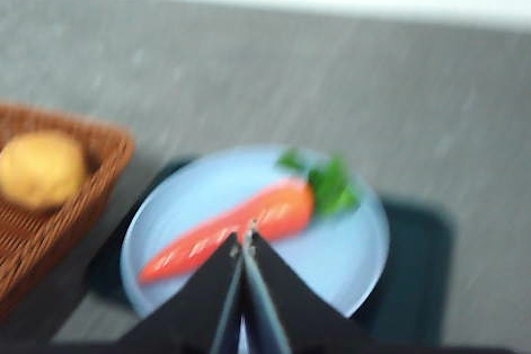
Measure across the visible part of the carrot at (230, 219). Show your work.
Physical size ≈ 16.0 cm
Edges: (160, 251), (345, 168)
Size in the image = √((345 - 160)² + (251 - 168)²) = 203 px
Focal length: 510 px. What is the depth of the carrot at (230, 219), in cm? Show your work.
Distance = focal length × physical size / size in the image = 510 × 16.0 / 203 = 40.2 cm
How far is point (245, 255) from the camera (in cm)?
11.2
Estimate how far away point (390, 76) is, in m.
0.596
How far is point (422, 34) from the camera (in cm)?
66.1
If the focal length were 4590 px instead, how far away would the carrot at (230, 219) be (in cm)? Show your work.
Distance = focal length × physical size / size in the image = 4590 × 16.0 / 203 = 361.8 cm
